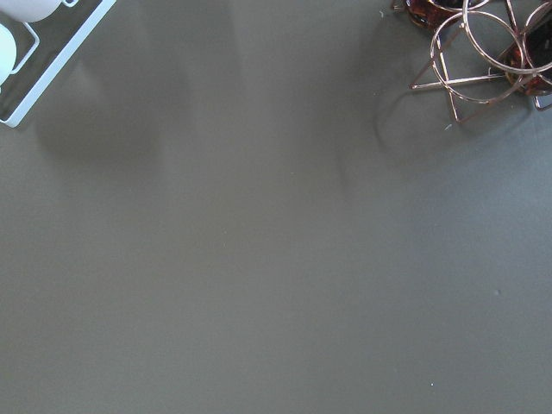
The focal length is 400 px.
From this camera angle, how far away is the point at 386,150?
15.50 inches

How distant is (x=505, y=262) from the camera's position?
0.38 meters

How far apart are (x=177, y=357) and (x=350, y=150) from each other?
0.25 meters

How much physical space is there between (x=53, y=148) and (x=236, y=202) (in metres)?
0.18

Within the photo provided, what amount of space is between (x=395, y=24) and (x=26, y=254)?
42.2cm

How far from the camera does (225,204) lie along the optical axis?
38.0cm

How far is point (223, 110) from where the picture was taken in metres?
0.39

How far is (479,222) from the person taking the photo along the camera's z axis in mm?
388

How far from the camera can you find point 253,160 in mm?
387

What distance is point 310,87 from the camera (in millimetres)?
399

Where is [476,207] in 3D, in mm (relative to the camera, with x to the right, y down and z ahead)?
(194, -2, 390)

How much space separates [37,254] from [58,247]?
0.02 meters

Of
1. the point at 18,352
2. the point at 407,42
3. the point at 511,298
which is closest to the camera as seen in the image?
the point at 18,352

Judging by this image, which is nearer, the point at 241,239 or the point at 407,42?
the point at 241,239

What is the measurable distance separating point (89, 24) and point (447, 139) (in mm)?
370

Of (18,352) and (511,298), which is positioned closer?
(18,352)

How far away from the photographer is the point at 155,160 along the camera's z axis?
1.256 ft

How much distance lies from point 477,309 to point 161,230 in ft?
1.00

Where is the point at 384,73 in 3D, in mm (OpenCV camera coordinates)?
(108, -137, 404)

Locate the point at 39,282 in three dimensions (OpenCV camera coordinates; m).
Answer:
(-0.215, 0.066, 0.363)

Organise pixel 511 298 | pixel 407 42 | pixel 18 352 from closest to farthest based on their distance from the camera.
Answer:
pixel 18 352 < pixel 511 298 < pixel 407 42

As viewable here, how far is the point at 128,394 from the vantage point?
35.3 centimetres
